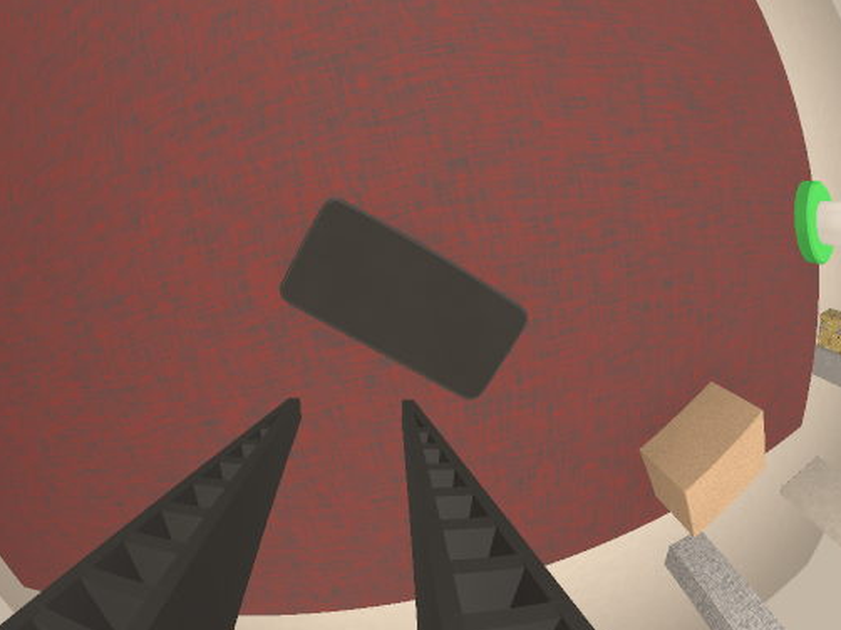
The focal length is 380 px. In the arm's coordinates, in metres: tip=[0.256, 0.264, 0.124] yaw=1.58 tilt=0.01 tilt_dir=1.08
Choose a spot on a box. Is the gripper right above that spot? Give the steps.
Box: at (706, 456)
Going straight down, the gripper lands at: (361, 337)
Gap right in the picture: about 0.256 m
Gap up in the picture: about -0.077 m
Picture right, in the arm's axes = (cos(yaw), sin(yaw)) = (cos(1.58), sin(1.58)) = (-0.009, 1.000)
Picture up, in the arm's axes = (-sin(yaw), cos(yaw)) = (-1.000, -0.009)
Move = gap right * picture right + gap up * picture up = 0.256 * (-0.009, 1.000) + (-0.077) * (-1.000, -0.009) = (0.075, 0.257) m
Target = tip + move = (0.256, 0.264) + (0.075, 0.257) = (0.331, 0.521) m
Length of the move = sqrt(0.075^2 + 0.257^2) = 0.268 m
Lined up (within 0.02 m)? 0.268 >= 0.02, so no
